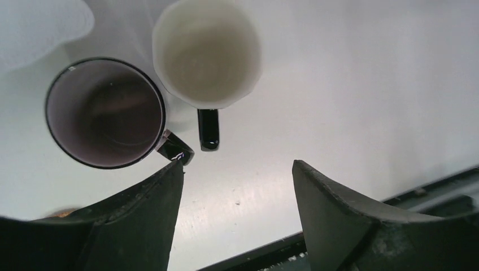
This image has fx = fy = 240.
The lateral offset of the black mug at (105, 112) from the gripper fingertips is 143 millimetres left.
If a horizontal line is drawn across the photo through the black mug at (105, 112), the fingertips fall below it.
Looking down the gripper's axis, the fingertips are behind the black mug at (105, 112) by 103 millimetres.
